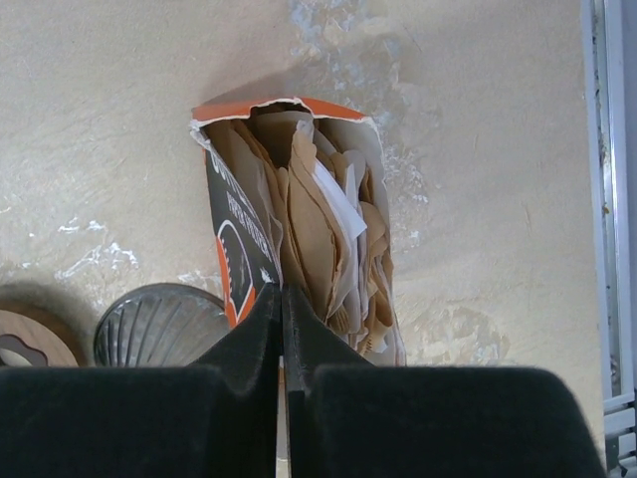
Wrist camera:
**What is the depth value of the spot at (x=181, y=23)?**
It's roughly 23.2 centimeters from the lens.

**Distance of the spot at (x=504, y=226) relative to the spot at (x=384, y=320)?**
They're about 18.6 centimeters apart.

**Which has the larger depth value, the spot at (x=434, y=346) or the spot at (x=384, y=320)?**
The spot at (x=434, y=346) is more distant.

